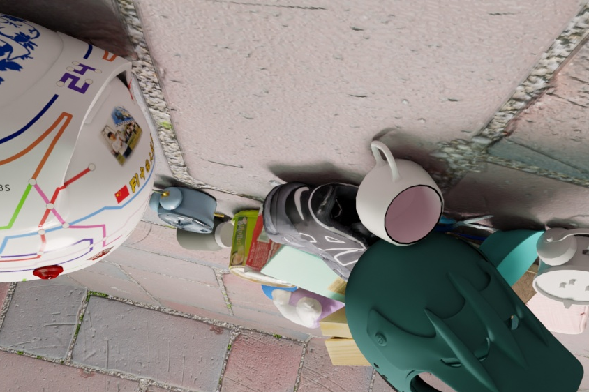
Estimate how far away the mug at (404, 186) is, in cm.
69.4
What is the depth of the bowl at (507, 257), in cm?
84.1
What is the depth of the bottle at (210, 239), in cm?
113.5
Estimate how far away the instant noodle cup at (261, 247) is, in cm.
106.8
